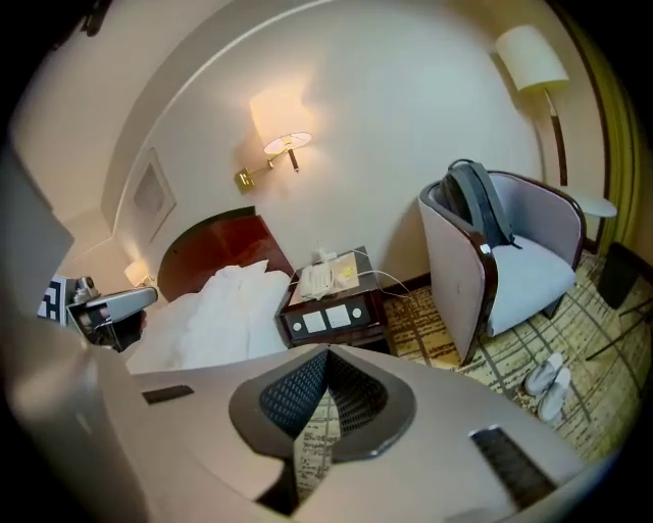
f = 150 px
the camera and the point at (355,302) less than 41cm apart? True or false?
False.
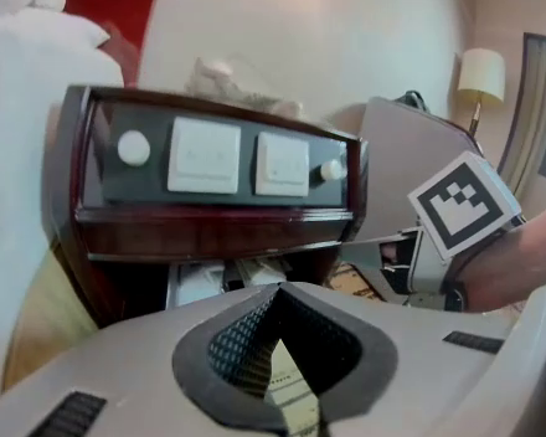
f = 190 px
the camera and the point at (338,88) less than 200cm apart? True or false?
True.
